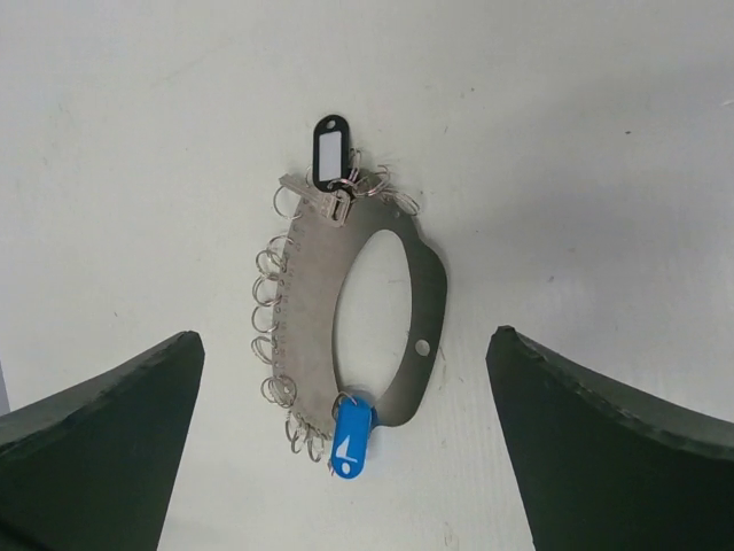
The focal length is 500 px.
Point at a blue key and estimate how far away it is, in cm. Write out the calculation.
Position in the image: (356, 413)
Opposite edges: (344, 478), (360, 398)
Apparent size = sqrt((360 - 344)^2 + (478 - 398)^2) = 82 px
Real size ≈ 5.0 cm
Depth = focal length * real size / apparent size = 500 * 5.0 / 82 = 30.5 cm
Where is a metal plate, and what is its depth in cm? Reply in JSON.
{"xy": [321, 249], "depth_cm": 31.6}
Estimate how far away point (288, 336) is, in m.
0.341
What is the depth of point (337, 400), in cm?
32.0
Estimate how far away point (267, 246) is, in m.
0.343
